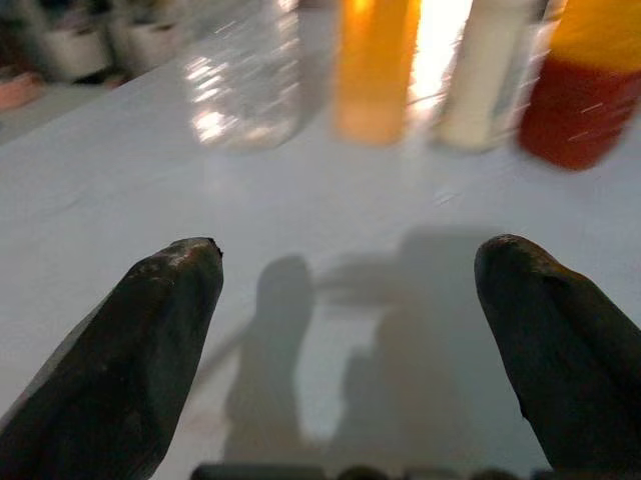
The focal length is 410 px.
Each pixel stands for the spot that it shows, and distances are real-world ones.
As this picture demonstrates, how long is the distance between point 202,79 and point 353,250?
117 millimetres

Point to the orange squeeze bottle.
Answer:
(376, 70)

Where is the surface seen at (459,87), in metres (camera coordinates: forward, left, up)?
(0.225, -0.074, 0.084)

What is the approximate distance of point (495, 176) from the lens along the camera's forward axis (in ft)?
0.765

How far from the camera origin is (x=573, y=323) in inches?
2.59

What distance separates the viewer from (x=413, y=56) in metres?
0.220

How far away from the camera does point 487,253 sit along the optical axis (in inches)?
3.77

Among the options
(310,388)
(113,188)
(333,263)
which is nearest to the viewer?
(310,388)

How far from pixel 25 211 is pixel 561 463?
0.233 metres

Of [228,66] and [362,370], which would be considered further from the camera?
[228,66]

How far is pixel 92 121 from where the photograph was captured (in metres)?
0.281

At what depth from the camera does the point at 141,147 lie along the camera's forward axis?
0.252 m

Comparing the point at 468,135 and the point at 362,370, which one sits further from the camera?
the point at 468,135

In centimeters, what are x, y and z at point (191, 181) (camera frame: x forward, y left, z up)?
(22.0, 7.2, 3.1)

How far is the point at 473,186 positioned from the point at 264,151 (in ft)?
0.403

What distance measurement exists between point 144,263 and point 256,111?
0.167 metres

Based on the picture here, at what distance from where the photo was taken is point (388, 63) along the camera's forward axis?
21.9 centimetres

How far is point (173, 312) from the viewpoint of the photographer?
73mm
